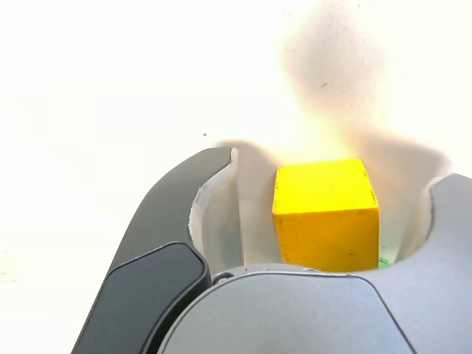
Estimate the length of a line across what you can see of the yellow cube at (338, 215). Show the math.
Physical size ≈ 3.9 cm
Opposite edges: (274, 222), (378, 212)
Apparent size = √((378 - 274)² + (222 - 212)²) = 104 px
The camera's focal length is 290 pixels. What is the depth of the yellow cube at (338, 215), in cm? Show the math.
Distance = focal length · physical size / apparent size = 290 · 3.9 / 104 = 10.9 cm
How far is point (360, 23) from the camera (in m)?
0.110
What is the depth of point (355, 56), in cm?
11.6
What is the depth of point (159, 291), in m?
0.063
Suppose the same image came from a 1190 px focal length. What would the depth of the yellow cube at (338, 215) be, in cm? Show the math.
Distance = focal length · physical size / apparent size = 1190 · 3.9 / 104 = 44.6 cm
